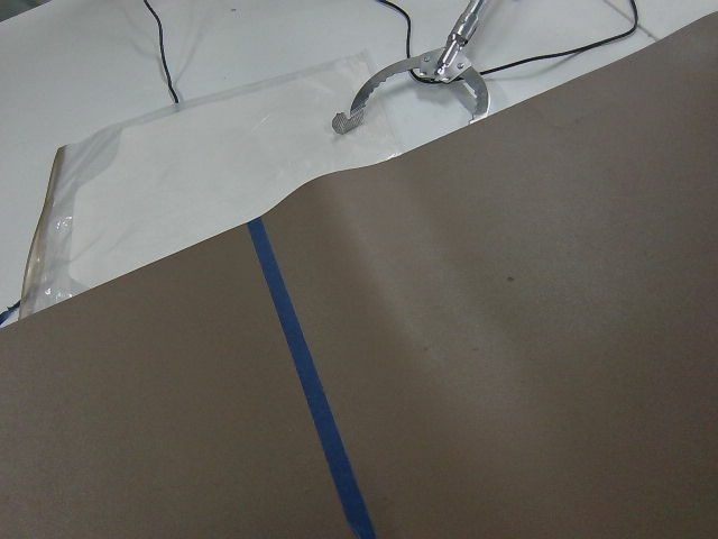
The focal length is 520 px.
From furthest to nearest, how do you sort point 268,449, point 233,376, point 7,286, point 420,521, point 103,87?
1. point 103,87
2. point 7,286
3. point 233,376
4. point 268,449
5. point 420,521

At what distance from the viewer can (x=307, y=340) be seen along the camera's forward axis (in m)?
0.288

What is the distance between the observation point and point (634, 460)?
0.227m

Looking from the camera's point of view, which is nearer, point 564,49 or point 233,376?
point 233,376

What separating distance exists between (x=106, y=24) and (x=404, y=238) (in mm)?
653

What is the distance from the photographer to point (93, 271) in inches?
18.98

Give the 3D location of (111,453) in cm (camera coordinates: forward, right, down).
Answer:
(27.7, -13.2, 9.6)

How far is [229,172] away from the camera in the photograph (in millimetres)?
518

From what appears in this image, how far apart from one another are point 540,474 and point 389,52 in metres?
0.480

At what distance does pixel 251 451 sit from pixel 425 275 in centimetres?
13.1

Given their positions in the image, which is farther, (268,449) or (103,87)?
(103,87)

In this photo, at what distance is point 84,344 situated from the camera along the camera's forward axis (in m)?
0.318

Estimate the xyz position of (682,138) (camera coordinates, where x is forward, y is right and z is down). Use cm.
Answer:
(30.9, 19.2, -8.0)

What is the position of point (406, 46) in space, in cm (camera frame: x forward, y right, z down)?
(57.3, 5.2, -24.8)

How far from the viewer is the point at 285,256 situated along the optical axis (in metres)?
0.321

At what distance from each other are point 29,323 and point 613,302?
34.8 cm

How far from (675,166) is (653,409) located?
0.483ft

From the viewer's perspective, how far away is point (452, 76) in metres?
0.507

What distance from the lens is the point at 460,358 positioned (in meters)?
0.266

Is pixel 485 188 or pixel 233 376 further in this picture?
pixel 485 188

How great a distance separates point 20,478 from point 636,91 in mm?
430

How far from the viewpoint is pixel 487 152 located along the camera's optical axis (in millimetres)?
333

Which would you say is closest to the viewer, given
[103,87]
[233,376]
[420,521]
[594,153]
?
[420,521]
